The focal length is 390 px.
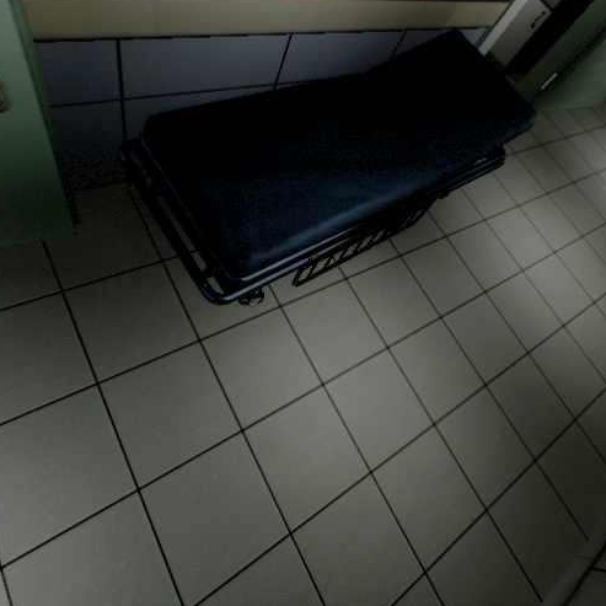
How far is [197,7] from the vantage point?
56.7 inches

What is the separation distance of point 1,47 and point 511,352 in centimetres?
305

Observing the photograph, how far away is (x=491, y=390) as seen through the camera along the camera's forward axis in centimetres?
257

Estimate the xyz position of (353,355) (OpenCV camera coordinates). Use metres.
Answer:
(0.29, 0.30, 2.33)

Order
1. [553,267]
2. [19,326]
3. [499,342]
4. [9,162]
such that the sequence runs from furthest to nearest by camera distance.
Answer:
[553,267]
[499,342]
[19,326]
[9,162]

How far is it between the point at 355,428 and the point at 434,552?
27.2 inches

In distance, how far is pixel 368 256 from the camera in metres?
2.66

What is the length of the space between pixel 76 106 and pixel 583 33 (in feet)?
14.2

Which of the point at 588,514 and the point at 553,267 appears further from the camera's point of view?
the point at 553,267

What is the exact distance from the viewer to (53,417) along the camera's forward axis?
1.73m

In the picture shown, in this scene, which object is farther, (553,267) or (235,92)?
(553,267)

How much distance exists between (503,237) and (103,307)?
117 inches

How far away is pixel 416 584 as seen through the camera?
77.7 inches

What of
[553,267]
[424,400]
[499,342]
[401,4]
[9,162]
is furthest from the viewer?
[553,267]

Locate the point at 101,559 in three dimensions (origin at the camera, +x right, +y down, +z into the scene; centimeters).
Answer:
(-79, 100, 161)

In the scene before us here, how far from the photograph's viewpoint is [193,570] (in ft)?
5.57

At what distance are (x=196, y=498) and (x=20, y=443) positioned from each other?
765 mm

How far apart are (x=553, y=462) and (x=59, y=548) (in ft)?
8.71

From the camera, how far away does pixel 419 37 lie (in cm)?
232

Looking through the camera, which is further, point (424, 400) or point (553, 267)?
point (553, 267)

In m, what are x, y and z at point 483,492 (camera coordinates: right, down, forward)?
(1.00, 1.04, 2.28)

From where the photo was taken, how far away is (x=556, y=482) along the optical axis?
2460 mm

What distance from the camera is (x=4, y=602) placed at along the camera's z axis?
1.48 meters
